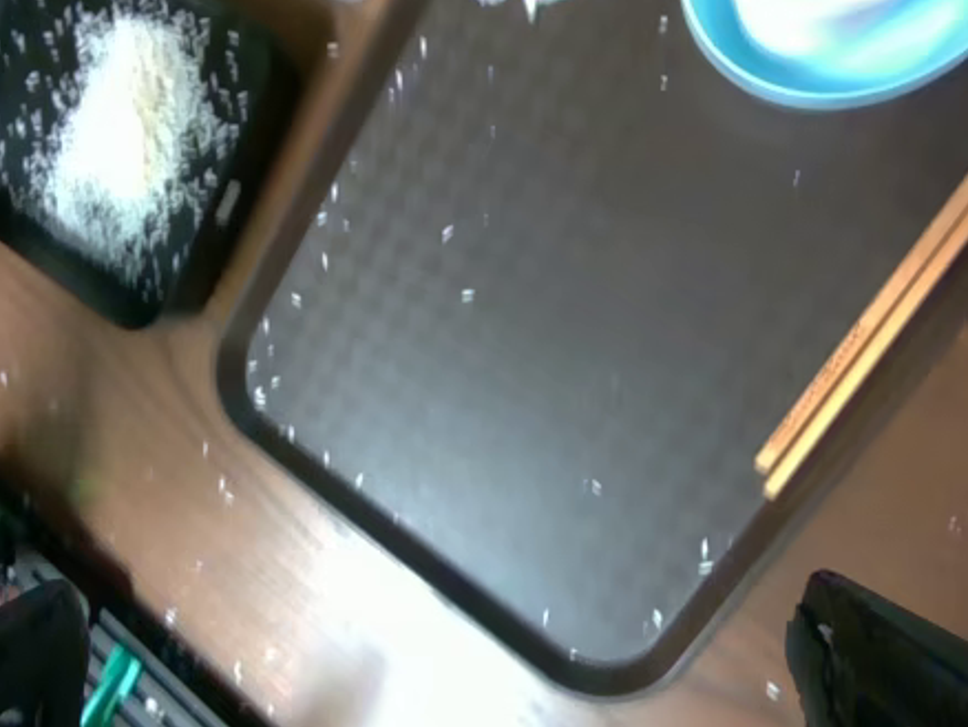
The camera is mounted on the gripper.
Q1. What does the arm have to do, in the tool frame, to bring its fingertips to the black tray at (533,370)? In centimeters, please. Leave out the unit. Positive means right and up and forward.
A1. (5.2, -7.5, 25.9)

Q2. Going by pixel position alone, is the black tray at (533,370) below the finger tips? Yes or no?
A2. No.

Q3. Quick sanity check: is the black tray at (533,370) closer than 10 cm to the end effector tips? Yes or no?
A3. No.

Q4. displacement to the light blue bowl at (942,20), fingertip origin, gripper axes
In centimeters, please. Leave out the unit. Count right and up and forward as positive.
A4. (19.2, 8.3, 22.7)

